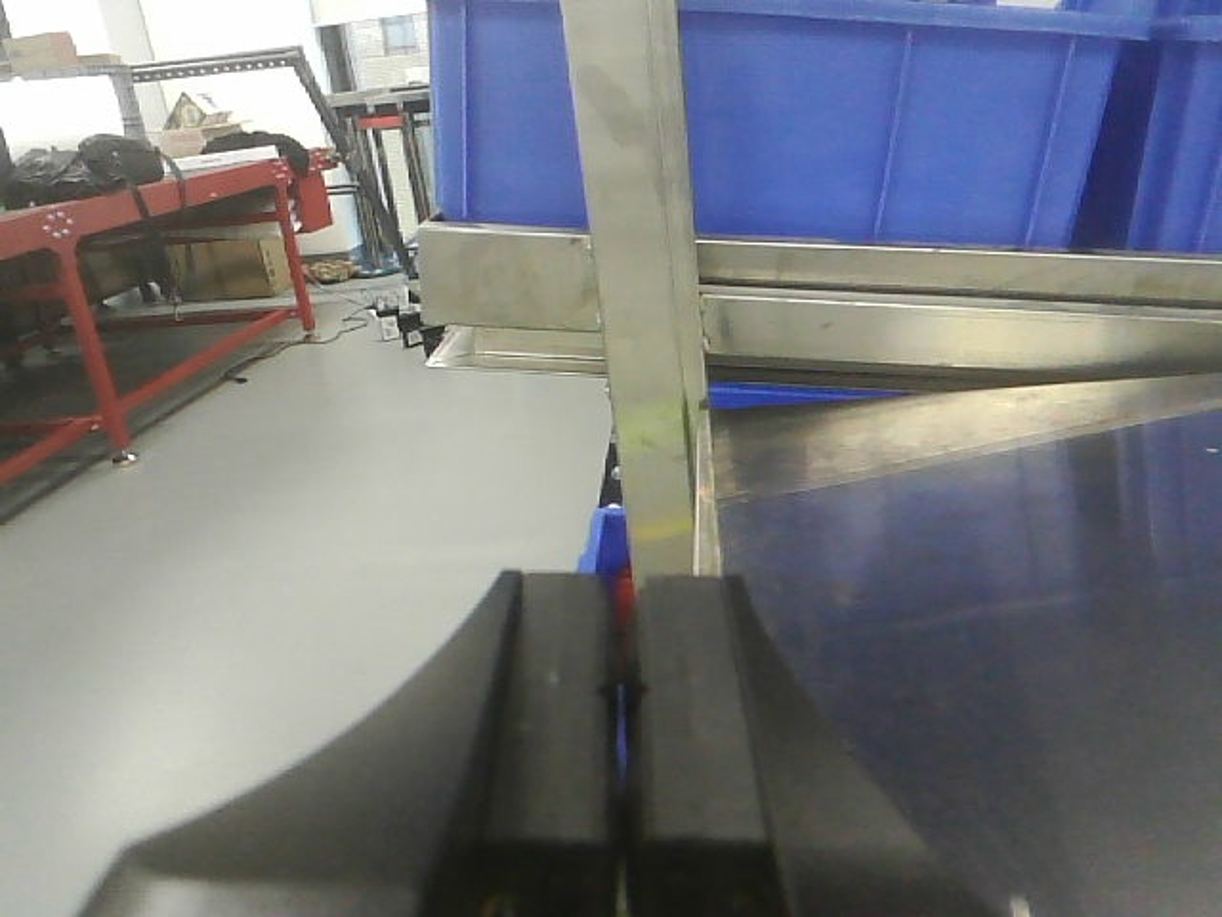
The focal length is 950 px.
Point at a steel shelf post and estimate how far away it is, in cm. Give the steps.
Position in the image: (644, 287)
Edge pixels: (600, 293), (697, 281)
Size in pixels = √((697 - 600)² + (293 - 281)²) = 98 px
Actual size ≈ 6.1 cm
Distance from the camera = focal length · actual size / size in pixels = 950 · 6.1 / 98 = 59.1 cm
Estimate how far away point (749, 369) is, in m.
0.63
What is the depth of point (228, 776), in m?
1.43
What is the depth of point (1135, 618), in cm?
36.3
